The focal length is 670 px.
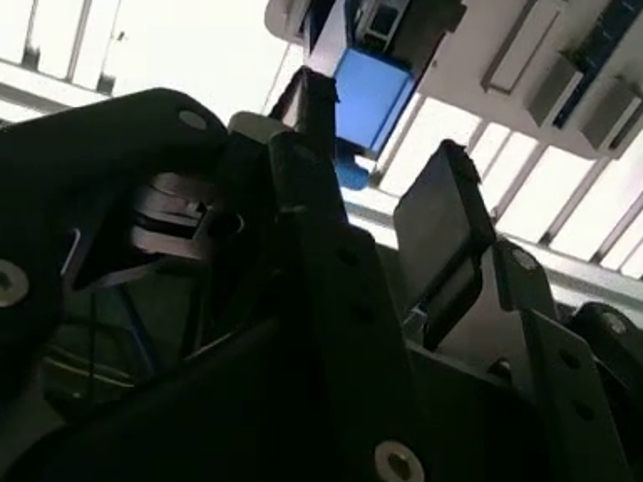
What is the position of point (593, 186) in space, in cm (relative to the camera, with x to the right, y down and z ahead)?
(16.4, -3.3, 39.4)

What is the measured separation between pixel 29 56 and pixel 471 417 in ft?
1.089

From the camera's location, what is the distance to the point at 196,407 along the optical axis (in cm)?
7.5

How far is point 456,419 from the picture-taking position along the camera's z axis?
8.8 centimetres

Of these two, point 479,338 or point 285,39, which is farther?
point 285,39

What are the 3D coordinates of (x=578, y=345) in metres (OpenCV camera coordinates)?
(0.039, 0.016, 0.102)

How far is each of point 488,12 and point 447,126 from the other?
70mm

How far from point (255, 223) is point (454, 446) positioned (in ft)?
0.167

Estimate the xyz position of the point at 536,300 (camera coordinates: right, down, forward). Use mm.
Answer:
(37, 10, 116)

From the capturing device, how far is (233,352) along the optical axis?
0.083m

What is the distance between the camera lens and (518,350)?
0.101 meters

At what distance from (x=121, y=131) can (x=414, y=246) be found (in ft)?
0.247

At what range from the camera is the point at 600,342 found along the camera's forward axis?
0.385 feet

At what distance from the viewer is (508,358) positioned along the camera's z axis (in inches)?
4.06

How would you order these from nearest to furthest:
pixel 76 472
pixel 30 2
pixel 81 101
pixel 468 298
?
pixel 76 472 → pixel 468 298 → pixel 30 2 → pixel 81 101

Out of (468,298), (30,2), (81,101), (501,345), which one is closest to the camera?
(501,345)

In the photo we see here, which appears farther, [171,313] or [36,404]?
[171,313]

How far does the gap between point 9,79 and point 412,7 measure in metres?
0.260

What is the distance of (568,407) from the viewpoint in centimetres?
8.8

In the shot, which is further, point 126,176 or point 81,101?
point 81,101

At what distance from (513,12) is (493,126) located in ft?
0.224

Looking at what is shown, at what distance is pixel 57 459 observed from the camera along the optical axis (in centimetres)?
6.4

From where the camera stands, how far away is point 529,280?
0.120 m
